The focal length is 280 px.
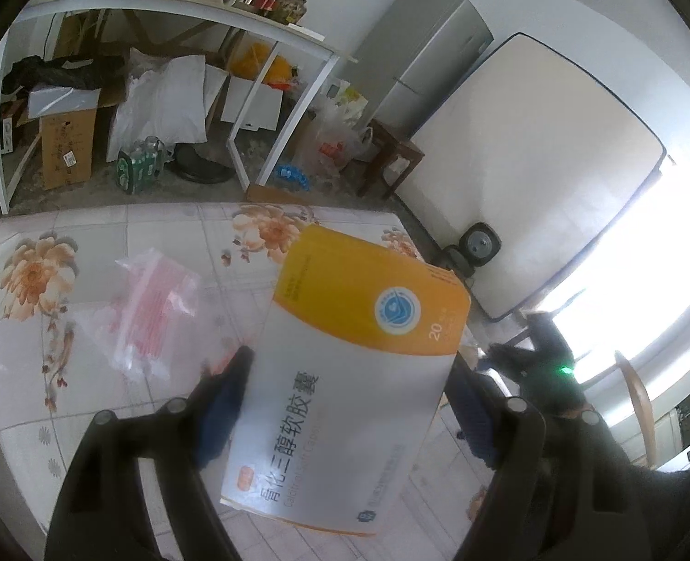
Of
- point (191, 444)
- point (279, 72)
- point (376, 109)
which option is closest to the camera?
point (191, 444)

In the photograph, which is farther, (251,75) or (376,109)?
(376,109)

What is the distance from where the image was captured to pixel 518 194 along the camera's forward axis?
1.49m

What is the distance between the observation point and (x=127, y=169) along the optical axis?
71.1 centimetres

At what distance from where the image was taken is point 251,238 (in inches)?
13.30

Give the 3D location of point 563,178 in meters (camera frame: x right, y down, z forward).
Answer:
(1.358, -0.632, 1.279)

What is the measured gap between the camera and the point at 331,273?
9.5 centimetres

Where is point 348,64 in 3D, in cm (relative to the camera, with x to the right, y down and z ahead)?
(2.6, -173.1, 177.9)

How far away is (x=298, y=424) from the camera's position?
0.284ft

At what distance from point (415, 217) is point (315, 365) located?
204.6cm

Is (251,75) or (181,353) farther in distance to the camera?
(251,75)

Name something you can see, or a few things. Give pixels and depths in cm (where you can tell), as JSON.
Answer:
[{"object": "grey cabinet", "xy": [429, 53], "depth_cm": 142.0}, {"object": "wooden stool", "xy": [378, 161], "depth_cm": 168.2}, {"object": "floral table", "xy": [94, 242]}, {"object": "white-framed desk", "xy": [298, 111], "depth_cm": 84.2}]

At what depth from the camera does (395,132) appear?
162.4cm

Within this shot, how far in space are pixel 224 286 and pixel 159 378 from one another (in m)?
0.12

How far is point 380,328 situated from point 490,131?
204.5cm

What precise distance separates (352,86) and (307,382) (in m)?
2.29

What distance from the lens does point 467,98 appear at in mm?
1626

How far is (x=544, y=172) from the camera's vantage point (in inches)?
53.52
